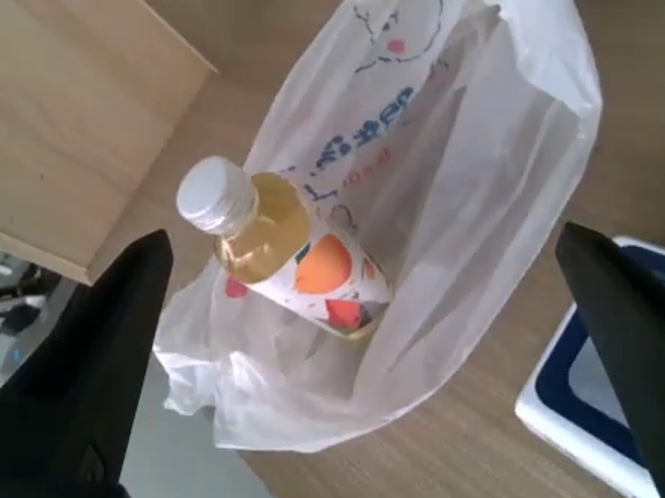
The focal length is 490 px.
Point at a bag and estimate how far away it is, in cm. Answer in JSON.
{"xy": [474, 179], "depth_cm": 35.9}
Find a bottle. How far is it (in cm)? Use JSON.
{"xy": [286, 247], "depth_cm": 28.3}
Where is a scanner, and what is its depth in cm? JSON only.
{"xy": [625, 393], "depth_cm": 9.7}
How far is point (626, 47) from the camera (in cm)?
35.5
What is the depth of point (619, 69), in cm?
35.1
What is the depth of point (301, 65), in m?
0.331
